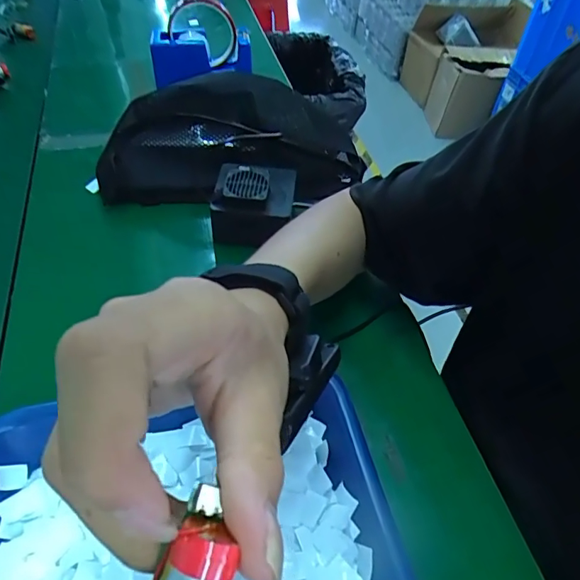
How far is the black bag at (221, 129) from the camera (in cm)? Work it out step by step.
Edges: (95, 171), (365, 164)
True span ≈ 30.4 cm
Span in pixels = √((365 − 95)² + (171 − 164)²) = 270 px
Focal length ≈ 470 px
Depth = focal length × true span / span in pixels = 470 × 30.4 / 270 = 52.9 cm
